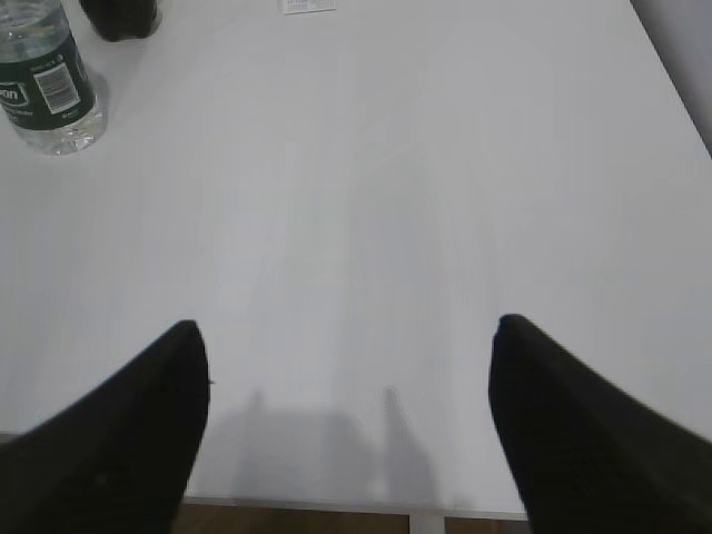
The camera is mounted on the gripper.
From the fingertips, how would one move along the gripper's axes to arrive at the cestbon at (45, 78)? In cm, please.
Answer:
Approximately 17.4 cm left, 3.0 cm up and 23.6 cm forward.
